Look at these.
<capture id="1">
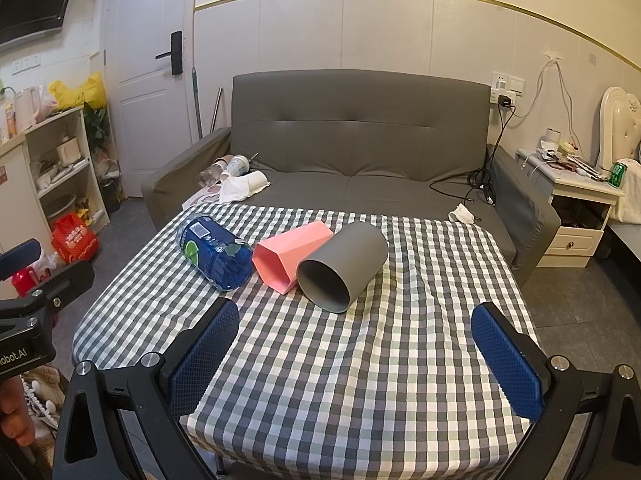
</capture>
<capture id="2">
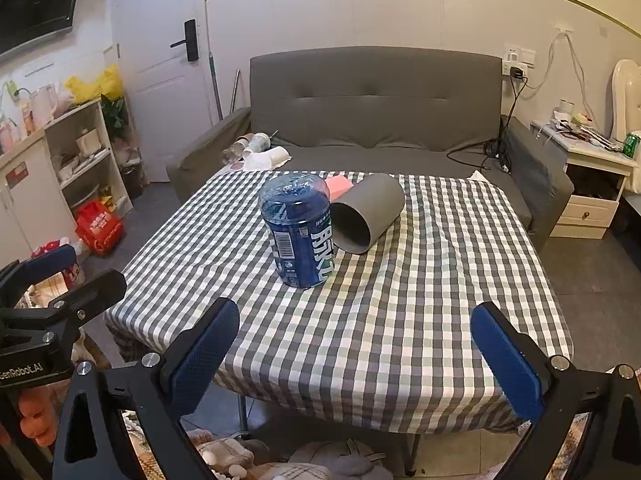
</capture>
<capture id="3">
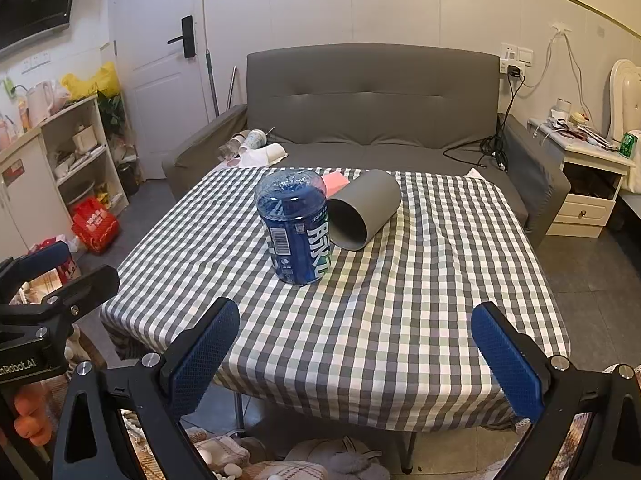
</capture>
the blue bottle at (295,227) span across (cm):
6
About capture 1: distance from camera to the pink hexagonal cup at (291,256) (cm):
30
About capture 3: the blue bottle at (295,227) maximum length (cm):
12
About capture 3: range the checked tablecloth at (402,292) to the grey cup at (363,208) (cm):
10
